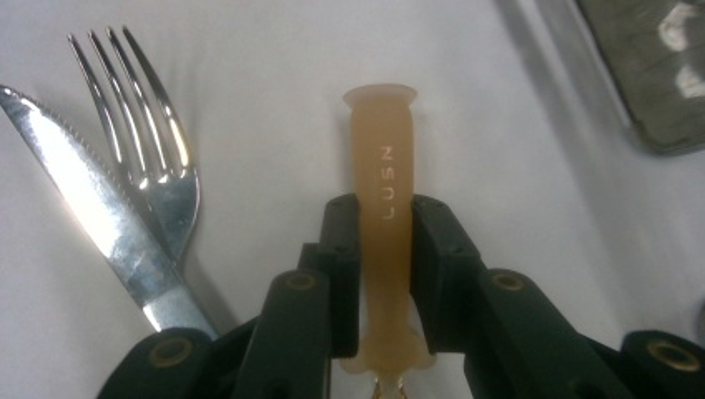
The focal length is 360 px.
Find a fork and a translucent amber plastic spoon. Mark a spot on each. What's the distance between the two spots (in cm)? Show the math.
Fork: pixel (157, 175), depth ≈ 11.4 cm
Translucent amber plastic spoon: pixel (393, 348), depth ≈ 8.7 cm
Gap across the image ≈ 8.4 cm
Depth gap = 11.4 - 8.7 = 2.7 cm
Distance = √(gap across the image² + depth gap²) = √(8.4² + 2.7²) = 8.8 cm
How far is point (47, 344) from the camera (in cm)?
11.0
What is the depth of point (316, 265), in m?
0.072
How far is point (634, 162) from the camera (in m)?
0.117
